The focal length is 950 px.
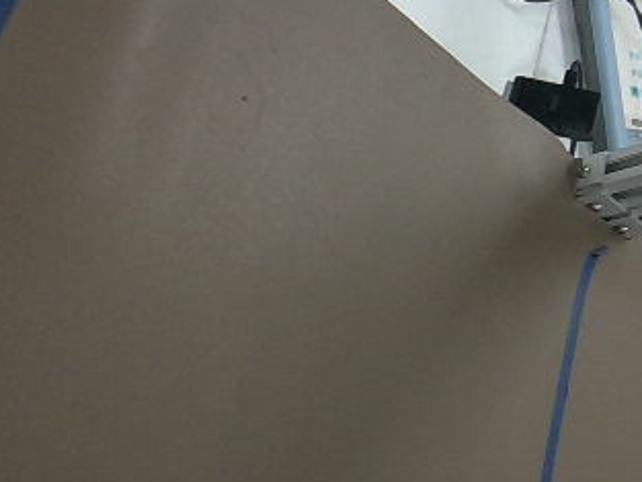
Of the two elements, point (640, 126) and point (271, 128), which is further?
point (640, 126)

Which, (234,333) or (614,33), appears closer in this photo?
(234,333)

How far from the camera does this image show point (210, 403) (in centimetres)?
45.0

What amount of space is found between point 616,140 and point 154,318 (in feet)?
1.724

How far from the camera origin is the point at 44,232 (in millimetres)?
419

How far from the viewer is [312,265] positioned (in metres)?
0.503

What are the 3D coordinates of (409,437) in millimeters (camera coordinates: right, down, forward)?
(49, 109, 521)

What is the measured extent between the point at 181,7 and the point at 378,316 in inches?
7.50

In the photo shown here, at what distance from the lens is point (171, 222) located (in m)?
0.457

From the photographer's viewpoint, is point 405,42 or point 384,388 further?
point 405,42

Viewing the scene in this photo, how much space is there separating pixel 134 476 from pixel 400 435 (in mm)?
158

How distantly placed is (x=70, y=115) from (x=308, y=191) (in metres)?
0.131

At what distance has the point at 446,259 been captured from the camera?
56.4 cm

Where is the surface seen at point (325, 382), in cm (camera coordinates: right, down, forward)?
(0.2, 7.4, 49.3)

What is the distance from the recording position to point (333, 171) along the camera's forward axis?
52.3 centimetres

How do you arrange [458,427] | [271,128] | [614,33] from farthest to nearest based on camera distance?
1. [614,33]
2. [458,427]
3. [271,128]

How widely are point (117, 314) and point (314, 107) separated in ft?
0.544

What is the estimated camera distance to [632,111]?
2.812ft

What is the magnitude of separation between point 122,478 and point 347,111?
0.236 meters

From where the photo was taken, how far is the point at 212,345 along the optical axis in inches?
18.00

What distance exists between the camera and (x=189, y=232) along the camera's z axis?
462mm

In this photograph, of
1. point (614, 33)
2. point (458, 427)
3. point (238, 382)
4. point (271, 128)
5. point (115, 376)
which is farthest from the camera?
point (614, 33)

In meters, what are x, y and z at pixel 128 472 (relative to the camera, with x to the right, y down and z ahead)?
(-0.084, 0.102, 0.419)
